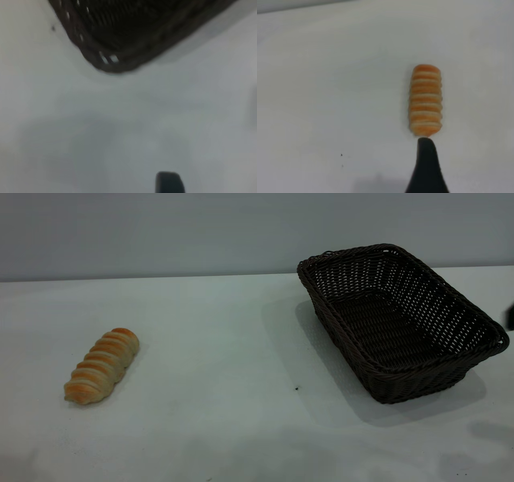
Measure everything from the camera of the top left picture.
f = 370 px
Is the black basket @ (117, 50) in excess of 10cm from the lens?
Yes
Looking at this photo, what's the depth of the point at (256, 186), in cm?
32.2cm
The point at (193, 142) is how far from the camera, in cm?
33.9cm
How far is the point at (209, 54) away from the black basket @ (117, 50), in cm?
10.6cm
